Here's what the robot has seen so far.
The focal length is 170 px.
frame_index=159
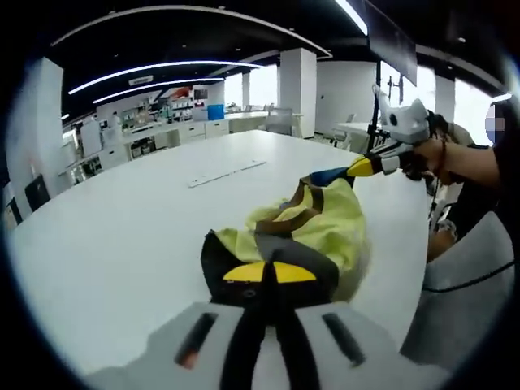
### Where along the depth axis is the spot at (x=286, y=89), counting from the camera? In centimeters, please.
410.3

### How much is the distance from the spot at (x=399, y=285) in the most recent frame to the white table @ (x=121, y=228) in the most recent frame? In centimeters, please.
56.8

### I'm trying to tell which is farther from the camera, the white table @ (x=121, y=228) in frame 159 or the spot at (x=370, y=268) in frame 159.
white table @ (x=121, y=228) in frame 159

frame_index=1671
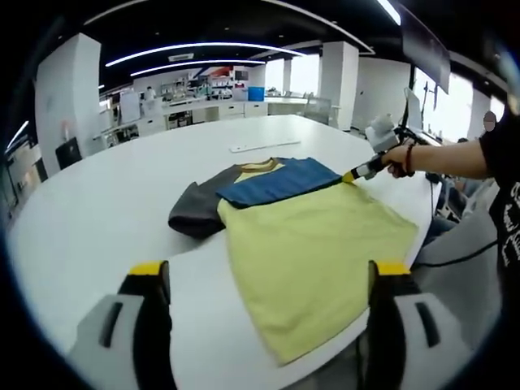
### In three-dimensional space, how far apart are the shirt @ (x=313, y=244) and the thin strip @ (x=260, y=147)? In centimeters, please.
45.0

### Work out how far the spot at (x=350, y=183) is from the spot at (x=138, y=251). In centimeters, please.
51.3

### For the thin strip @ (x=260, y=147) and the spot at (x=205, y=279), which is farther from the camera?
thin strip @ (x=260, y=147)

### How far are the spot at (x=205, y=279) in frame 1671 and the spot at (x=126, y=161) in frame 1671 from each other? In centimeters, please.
65.9

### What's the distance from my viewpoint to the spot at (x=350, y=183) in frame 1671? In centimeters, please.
43.0

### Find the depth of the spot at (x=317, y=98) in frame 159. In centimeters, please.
473.3

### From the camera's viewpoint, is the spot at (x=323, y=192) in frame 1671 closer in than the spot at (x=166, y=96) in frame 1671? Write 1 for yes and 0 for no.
1

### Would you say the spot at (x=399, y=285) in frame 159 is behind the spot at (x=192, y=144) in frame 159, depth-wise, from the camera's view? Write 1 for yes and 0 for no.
0

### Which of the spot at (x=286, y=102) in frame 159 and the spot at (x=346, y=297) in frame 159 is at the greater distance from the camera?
spot at (x=286, y=102) in frame 159

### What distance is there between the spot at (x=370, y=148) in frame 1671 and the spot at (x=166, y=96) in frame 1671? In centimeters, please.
606.5

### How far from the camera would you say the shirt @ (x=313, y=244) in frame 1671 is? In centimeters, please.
26.5

